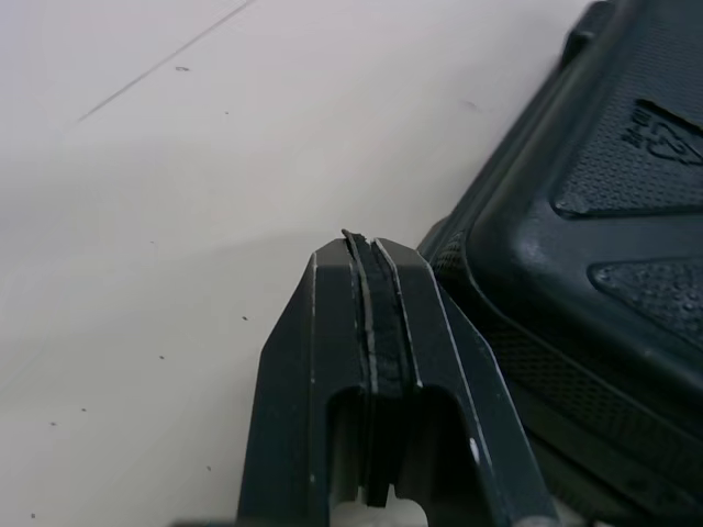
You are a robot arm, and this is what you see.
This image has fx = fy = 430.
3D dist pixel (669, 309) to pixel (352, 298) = 52 millimetres.
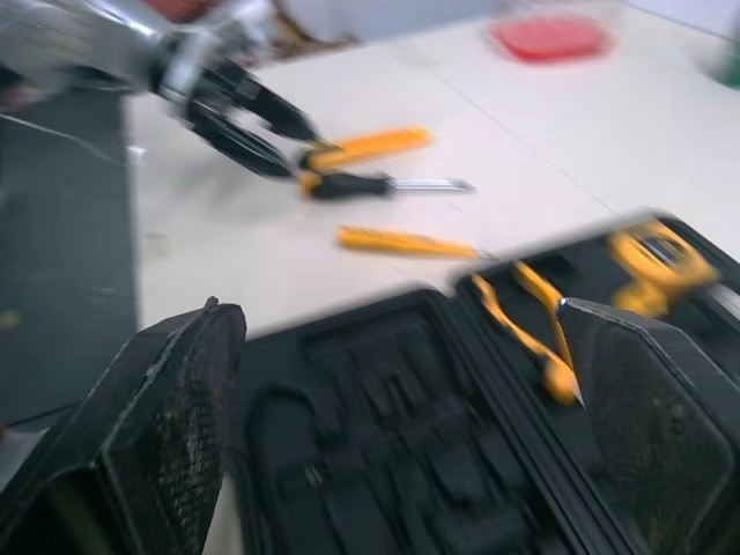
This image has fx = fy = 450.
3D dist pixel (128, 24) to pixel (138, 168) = 219 millimetres.
